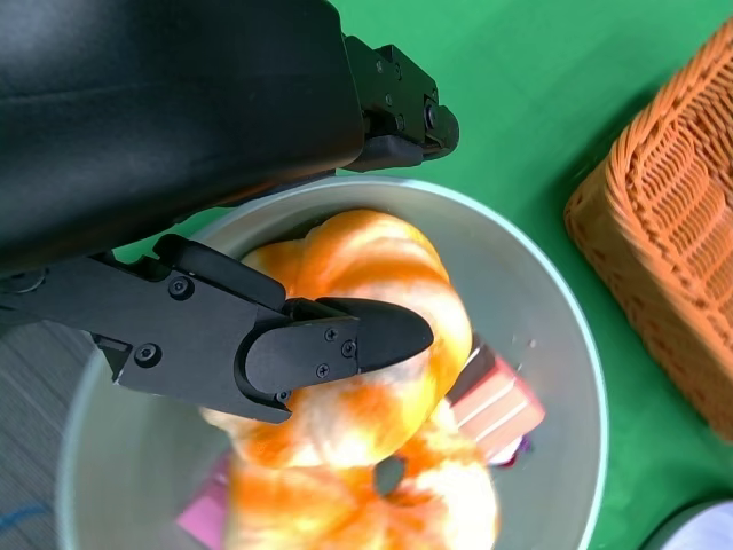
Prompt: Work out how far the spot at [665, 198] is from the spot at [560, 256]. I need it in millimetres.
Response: roughly 90 millimetres

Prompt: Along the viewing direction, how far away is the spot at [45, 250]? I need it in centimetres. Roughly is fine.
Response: roughly 6 centimetres

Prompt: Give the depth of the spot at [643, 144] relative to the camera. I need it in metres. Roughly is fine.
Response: roughly 0.21 metres

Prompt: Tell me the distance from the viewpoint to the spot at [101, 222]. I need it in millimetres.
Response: roughly 67 millimetres

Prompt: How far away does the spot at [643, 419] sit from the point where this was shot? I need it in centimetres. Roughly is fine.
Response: roughly 31 centimetres

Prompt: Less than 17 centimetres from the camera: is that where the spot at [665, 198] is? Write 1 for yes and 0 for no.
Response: 0

